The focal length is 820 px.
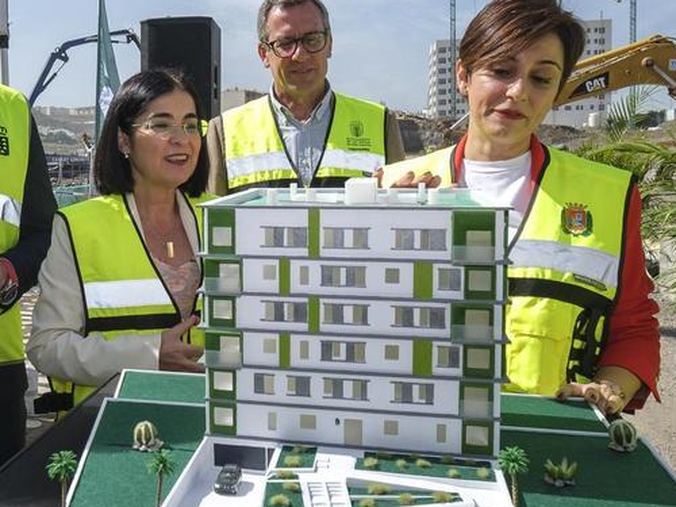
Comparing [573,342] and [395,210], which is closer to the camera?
[395,210]

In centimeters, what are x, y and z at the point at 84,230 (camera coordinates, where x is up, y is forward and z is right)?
(9, 320, -98)

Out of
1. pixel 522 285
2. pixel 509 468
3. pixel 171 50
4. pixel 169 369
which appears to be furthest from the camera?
pixel 171 50

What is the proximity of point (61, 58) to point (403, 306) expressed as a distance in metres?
23.2

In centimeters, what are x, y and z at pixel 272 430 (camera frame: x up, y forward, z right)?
(-43, 196, -16)

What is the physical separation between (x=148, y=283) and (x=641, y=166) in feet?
22.0

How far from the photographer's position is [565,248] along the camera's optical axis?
258 cm

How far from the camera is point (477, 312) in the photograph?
1.79 metres

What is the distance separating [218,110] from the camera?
1016cm

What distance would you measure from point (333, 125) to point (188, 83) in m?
1.14

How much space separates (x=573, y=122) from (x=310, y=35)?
220ft

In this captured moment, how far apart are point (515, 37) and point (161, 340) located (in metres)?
1.67

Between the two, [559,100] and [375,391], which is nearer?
[375,391]

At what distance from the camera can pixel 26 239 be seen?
3196mm

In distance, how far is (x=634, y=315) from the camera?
2642 mm

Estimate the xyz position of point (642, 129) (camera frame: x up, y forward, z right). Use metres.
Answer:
(1.80, 12.03, 4.45)

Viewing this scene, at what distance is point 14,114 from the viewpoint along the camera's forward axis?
329 cm

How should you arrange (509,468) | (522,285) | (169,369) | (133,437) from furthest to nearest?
1. (169,369)
2. (522,285)
3. (133,437)
4. (509,468)

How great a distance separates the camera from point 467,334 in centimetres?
180

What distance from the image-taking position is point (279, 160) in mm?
4559

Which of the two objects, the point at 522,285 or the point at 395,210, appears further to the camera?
the point at 522,285

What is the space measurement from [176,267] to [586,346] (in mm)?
1665

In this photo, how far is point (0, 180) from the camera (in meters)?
3.13
